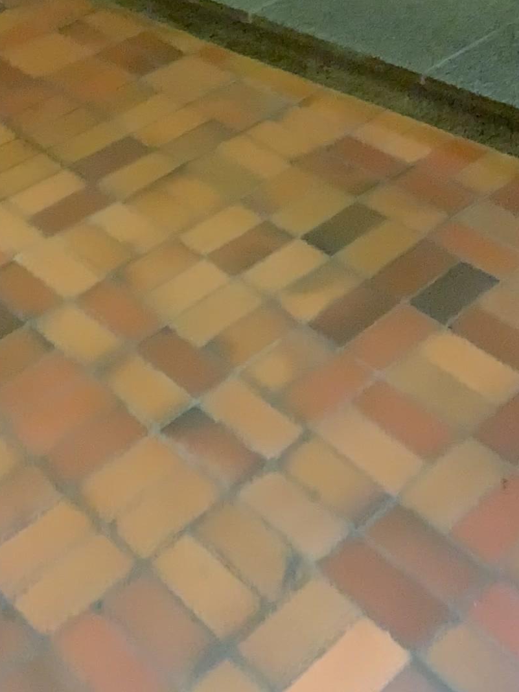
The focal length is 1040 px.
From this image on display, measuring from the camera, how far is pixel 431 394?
79.7 inches

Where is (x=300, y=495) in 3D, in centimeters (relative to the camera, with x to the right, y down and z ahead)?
(7, 26, 185)

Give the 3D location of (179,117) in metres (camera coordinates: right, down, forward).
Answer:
(-0.21, -0.61, 2.72)

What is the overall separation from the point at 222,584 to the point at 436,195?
1.17 meters

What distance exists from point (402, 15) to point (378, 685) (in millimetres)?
1857

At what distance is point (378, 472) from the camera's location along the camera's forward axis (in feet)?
6.22

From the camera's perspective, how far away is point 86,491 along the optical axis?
6.07 ft

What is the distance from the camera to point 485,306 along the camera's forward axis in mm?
2202

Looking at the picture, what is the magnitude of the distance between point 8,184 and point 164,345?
27.6 inches

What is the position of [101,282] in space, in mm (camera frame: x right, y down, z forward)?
(-346, -138, 2251)

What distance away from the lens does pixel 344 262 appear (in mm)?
2301

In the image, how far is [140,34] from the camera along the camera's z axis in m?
3.03

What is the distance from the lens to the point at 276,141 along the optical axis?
2.64 m

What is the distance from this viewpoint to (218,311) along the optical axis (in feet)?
7.17

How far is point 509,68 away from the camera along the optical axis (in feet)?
8.56
